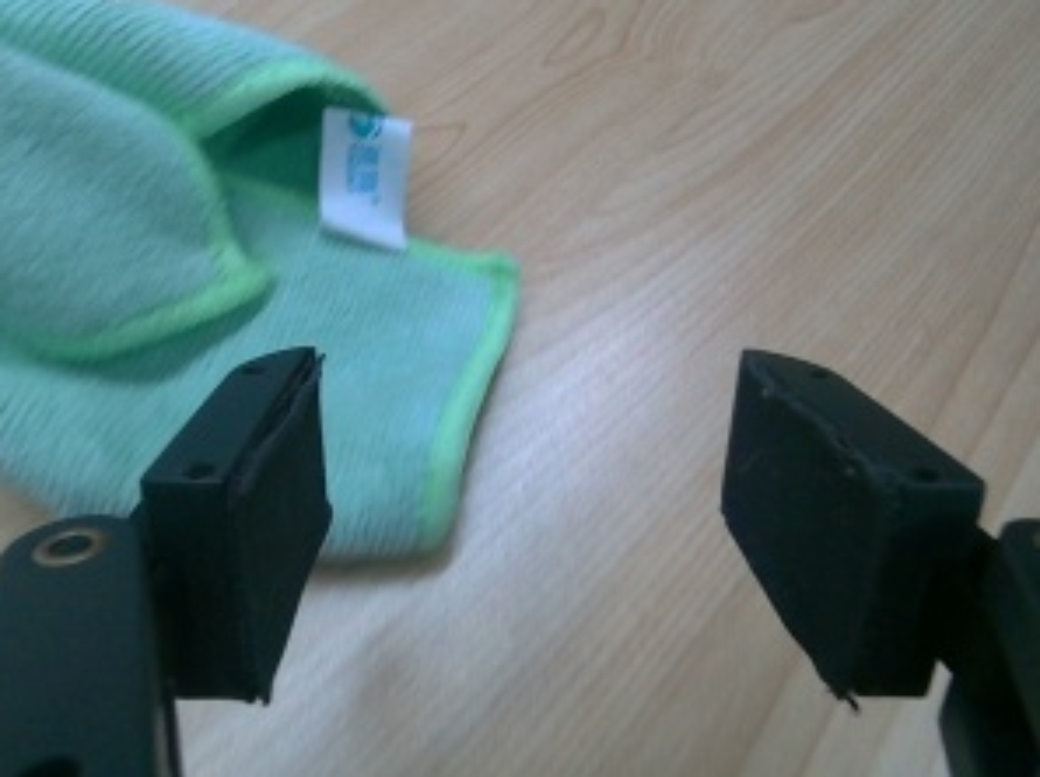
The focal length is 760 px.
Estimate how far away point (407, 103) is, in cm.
22.8
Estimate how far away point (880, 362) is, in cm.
19.3
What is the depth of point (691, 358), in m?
0.19
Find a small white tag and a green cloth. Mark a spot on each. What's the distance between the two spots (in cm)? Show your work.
Small white tag: at (369, 141), depth ≈ 19.1 cm
Green cloth: at (29, 162), depth ≈ 15.6 cm
Gap in the image plane ≈ 6.7 cm
Depth gap = 19.1 - 15.6 = 3.5 cm
Total distance = sqrt(gap in the image plane^2 + depth gap^2) = sqrt(6.7^2 + 3.5^2) = 7.6 cm
